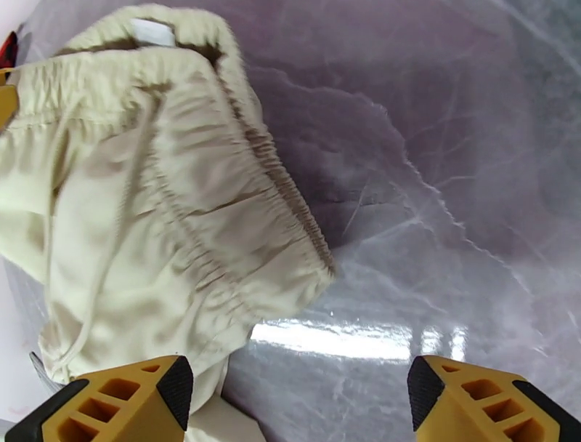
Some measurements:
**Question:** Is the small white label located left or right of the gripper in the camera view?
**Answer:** Left.

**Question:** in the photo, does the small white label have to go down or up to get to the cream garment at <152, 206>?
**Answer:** Down.

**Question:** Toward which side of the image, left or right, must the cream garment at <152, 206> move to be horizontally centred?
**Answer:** Right.

